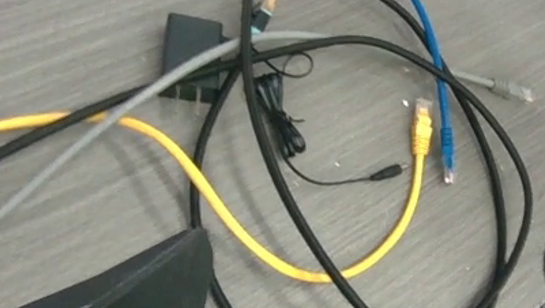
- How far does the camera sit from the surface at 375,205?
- 16.4 inches
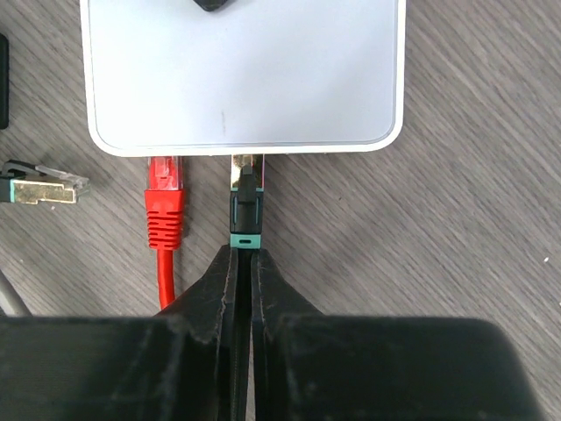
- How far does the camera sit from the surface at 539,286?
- 6.4 inches
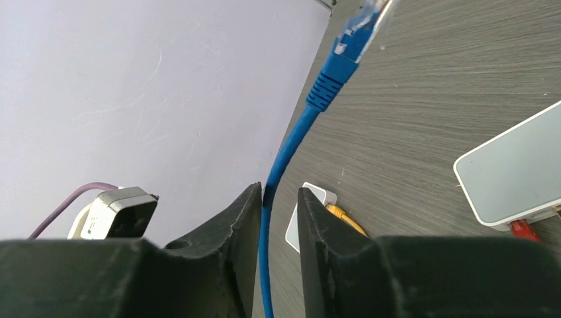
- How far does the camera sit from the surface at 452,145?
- 11.8 inches
